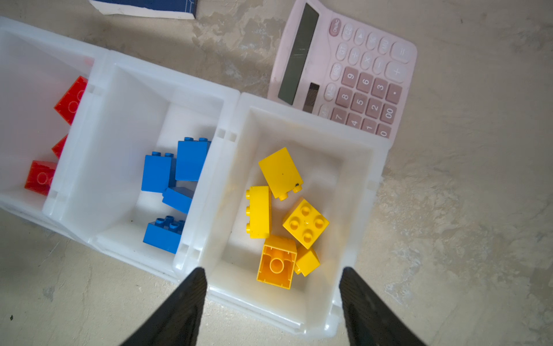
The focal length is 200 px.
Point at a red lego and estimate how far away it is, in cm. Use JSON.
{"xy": [66, 107], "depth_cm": 22.7}
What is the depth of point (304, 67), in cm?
20.2
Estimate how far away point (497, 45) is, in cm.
21.9
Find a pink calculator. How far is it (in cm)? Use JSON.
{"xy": [344, 66], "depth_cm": 20.8}
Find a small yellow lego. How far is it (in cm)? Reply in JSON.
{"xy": [279, 255], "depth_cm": 18.2}
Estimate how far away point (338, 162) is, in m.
0.221
